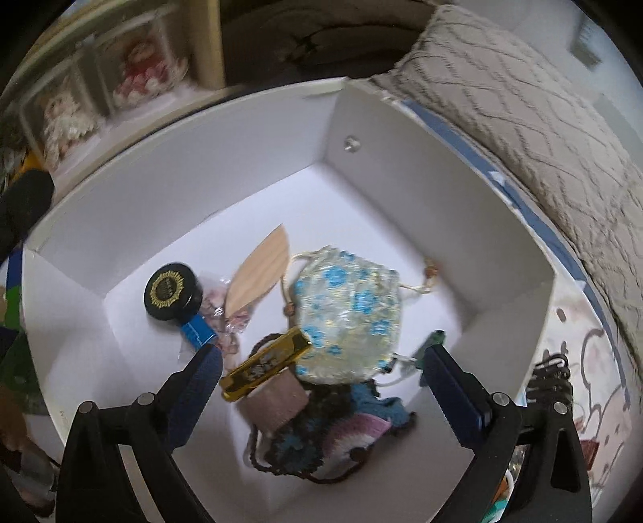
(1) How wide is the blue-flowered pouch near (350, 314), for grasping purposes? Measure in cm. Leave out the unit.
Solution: 8.6
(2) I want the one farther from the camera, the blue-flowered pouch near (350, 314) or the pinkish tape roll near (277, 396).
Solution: blue-flowered pouch
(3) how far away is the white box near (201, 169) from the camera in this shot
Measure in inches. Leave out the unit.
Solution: 6.7
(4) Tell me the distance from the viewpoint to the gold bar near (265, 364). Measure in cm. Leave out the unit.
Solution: 16.7
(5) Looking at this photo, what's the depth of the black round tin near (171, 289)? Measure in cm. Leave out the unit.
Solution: 15.8
